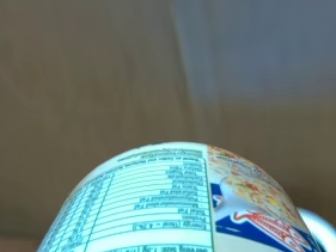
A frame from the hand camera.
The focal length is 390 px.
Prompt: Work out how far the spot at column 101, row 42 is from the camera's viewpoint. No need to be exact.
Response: 19 cm

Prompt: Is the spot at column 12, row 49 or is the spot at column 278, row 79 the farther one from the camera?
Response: the spot at column 12, row 49

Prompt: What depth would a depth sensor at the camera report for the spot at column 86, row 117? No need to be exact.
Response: 22 cm

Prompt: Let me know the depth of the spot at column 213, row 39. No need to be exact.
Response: 17 cm

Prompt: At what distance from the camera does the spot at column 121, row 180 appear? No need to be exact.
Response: 8 cm

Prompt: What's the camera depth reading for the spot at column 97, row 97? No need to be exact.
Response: 21 cm

